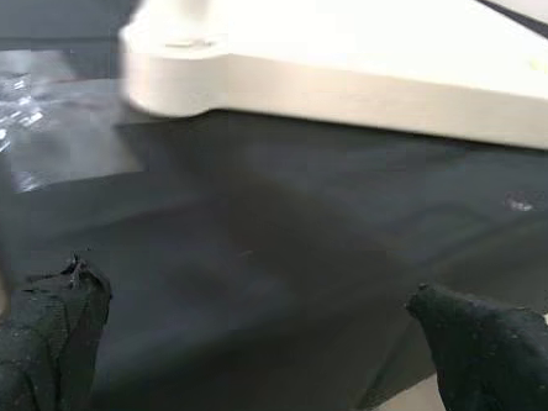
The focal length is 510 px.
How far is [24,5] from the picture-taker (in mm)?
415

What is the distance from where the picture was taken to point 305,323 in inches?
8.38

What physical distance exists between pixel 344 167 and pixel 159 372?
0.180 m

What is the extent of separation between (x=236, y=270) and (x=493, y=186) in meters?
0.200

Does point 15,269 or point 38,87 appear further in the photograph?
point 38,87

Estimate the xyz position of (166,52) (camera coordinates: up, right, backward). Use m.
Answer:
(0.088, -0.062, -0.288)

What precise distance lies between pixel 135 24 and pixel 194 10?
0.123ft

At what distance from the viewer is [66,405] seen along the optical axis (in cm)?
7.5

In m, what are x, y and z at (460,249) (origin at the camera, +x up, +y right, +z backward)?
(-0.024, 0.099, -0.273)

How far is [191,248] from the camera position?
0.732 feet

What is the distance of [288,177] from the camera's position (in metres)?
0.288

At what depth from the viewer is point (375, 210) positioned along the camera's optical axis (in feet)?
0.926

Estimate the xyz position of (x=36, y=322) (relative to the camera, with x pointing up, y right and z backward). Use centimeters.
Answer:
(-1.8, -3.5, -7.1)

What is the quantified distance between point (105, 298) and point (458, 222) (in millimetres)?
237

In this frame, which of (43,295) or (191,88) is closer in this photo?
(43,295)

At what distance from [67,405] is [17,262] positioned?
13.5cm

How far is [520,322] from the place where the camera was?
79 mm

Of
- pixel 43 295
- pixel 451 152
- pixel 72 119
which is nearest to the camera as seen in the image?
pixel 43 295

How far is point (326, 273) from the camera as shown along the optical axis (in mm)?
233

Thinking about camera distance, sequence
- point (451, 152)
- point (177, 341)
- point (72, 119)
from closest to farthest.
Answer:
point (177, 341) < point (72, 119) < point (451, 152)

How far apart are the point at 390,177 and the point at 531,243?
0.301 ft

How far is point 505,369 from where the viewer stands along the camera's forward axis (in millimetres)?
76

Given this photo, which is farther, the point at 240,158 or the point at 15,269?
the point at 240,158
